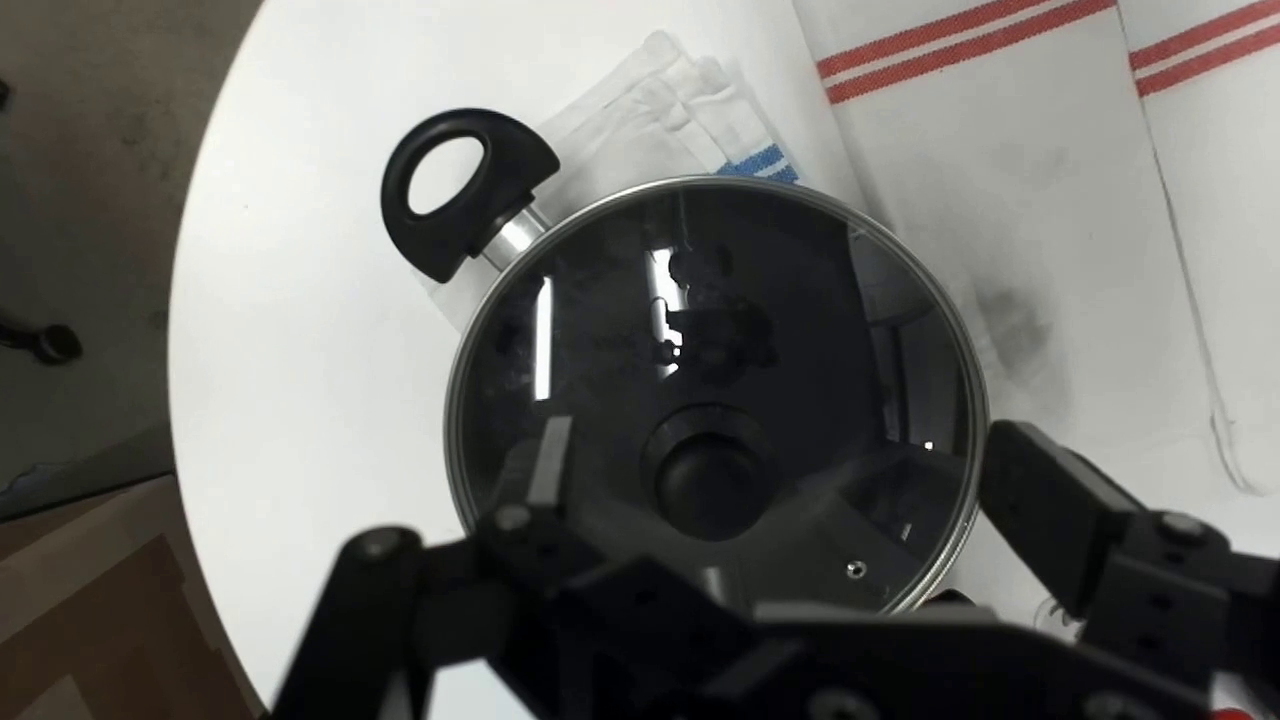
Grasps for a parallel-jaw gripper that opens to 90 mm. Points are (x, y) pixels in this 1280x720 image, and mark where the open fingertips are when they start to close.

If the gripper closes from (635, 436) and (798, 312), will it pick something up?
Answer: No

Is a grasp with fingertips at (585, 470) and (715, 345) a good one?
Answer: No

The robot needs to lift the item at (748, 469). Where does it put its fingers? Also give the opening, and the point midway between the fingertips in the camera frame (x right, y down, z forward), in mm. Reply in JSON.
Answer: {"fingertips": [[618, 475], [795, 439]], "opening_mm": 77, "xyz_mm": [28, 41, 315]}

